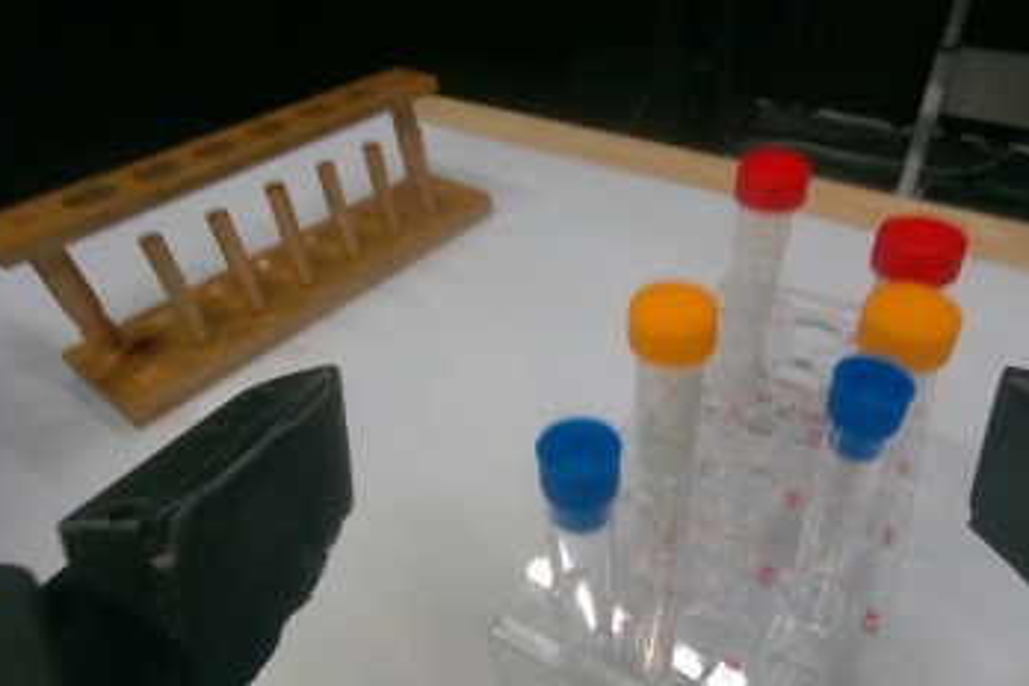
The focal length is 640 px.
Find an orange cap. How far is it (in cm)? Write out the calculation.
Position in the image: (675, 308)
Edges: (631, 323), (717, 323)
Apparent size = 717 - 631 = 86 px
True size ≈ 1.9 cm
Depth = focal length × true size / apparent size = 640 × 1.9 / 86 = 14.1 cm
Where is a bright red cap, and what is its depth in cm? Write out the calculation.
Position in the image: (776, 170)
Edges: (737, 178), (808, 178)
Apparent size = 808 - 737 = 71 px
True size ≈ 2.0 cm
Depth = focal length × true size / apparent size = 640 × 2.0 / 71 = 18.0 cm
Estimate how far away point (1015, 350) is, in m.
0.311
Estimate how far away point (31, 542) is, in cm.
24.7
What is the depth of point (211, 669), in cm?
6.1
